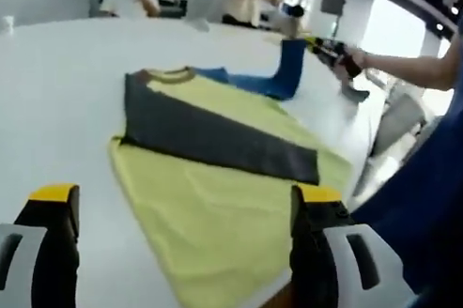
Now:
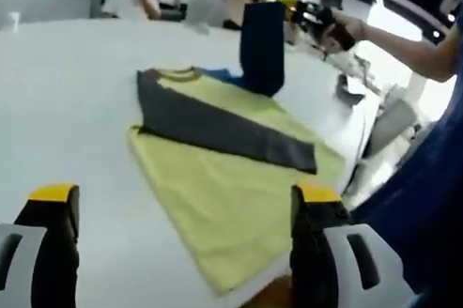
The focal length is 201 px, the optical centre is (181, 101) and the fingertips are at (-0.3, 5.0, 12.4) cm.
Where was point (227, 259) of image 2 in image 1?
[208, 286]
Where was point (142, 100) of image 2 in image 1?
[127, 106]
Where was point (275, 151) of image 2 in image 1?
[273, 161]
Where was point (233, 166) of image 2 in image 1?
[223, 181]
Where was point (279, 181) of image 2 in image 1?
[275, 196]
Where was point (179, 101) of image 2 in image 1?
[169, 107]
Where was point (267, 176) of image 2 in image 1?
[261, 190]
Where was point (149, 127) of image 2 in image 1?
[132, 137]
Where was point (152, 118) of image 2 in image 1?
[137, 127]
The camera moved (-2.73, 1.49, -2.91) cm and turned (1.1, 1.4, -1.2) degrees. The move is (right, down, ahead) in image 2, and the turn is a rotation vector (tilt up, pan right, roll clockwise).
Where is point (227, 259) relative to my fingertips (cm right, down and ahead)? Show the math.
In image 1: (208, 286)
Lens distortion: too large to triangulate
Estimated depth ≈ 14.9 cm
Right of the camera ≈ 4.6 cm
Down from the camera ≈ 15.6 cm
Offset = (right, down, depth) - fingertips = (4.6, 15.6, 14.9) - (-0.3, 5.0, 12.4) = (4.9, 10.6, 2.5) cm
Between the fingers? no
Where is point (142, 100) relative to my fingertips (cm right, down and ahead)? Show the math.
In image 1: (127, 106)
Lens distortion: small
Without the rotation = (127, 106) rotated by (-1.1, -1.4, 1.2) degrees = (122, 109)
Parallax in x = 122 - 142 = -20 px
Pixels from centre = 122 - 181 = -59 px
Depth = (focal length · move right - pixels from centre · move ahead) / parallax = (201 · (-2.73) - (-59) · (-2.91)) / (-20) = (-548.73 - 171.69) / (-20) = -720.42 / (-20) = 36.0 cm
Right of the camera = (x - centre x) · depth / focal length = (142 - 181) · 36.0 / 201 = -7.0 cm
Down from the camera = (y - centre y) · depth / focal length = (100 - 101) · 36.0 / 201 = -0.2 cm
Offset = (right, down, depth) - fingertips = (-7.0, -0.2, 36.0) - (-0.3, 5.0, 12.4) = (-6.7, -5.2, 23.6) cm
Between the fingers? no
